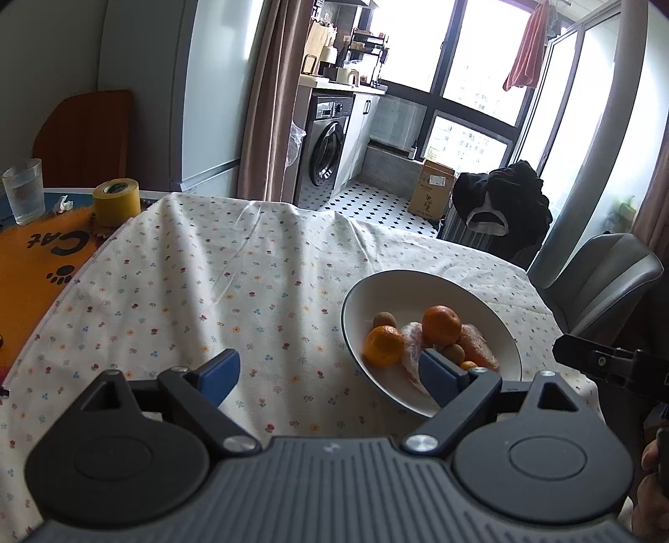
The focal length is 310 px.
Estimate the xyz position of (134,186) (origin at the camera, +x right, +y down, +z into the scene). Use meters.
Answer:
(-0.307, -0.145, 0.402)

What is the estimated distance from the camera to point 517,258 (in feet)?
3.994

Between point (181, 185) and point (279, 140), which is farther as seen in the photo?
point (279, 140)

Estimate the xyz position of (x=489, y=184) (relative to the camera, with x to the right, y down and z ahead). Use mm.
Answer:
(656, -385, 1117)

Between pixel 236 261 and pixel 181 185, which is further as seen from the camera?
pixel 181 185

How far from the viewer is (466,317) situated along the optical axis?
359 millimetres

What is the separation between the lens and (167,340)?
0.268 meters

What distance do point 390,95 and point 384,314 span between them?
2772mm

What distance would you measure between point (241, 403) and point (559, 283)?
4.408ft

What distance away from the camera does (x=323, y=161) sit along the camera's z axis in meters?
1.869

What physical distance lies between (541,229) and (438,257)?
864 mm

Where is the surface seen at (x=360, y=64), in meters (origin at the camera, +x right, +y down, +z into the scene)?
(0.275, -1.918, 2.288)

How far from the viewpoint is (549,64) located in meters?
1.518

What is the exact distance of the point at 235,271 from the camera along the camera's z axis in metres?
0.370

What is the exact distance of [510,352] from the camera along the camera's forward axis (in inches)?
12.04

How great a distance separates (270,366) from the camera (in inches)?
10.90

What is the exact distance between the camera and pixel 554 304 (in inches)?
41.54

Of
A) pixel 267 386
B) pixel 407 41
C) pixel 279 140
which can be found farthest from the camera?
pixel 407 41

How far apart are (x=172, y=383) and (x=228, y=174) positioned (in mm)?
1173

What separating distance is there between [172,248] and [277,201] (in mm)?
1099

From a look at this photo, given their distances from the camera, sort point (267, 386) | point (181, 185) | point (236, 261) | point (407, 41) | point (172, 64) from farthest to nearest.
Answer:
point (407, 41), point (181, 185), point (172, 64), point (236, 261), point (267, 386)

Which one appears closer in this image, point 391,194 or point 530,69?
point 530,69

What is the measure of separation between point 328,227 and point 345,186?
2202mm
